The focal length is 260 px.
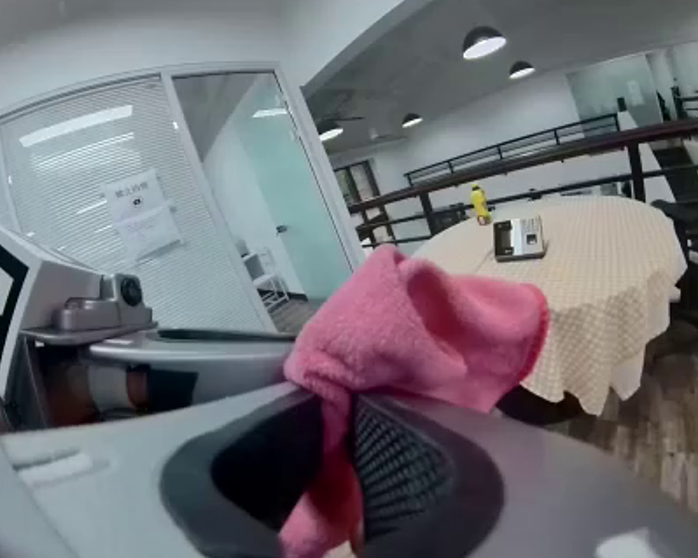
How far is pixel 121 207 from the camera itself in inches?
48.46

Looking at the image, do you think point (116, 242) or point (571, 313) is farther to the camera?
point (116, 242)

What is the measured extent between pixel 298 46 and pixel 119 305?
2780 millimetres

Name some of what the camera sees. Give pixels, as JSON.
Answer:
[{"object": "round desk", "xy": [599, 294]}]

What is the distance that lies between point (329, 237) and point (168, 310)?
151.8cm

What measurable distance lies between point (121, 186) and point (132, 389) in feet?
5.880

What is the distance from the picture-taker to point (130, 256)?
127.9 centimetres

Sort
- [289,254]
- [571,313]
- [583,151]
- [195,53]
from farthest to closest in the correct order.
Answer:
[289,254], [195,53], [583,151], [571,313]

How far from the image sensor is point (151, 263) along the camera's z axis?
1364 millimetres

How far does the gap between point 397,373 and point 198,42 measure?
2.571 m

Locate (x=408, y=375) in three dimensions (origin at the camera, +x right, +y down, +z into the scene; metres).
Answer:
(0.023, 0.037, 0.098)

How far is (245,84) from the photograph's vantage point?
190.5 centimetres

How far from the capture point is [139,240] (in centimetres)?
131.2

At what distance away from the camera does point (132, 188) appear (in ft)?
4.145

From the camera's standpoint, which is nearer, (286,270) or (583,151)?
(583,151)

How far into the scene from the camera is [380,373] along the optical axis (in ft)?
0.320

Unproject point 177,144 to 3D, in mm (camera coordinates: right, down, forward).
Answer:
(-1149, -873, 1424)

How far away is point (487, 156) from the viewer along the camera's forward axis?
6.262 meters
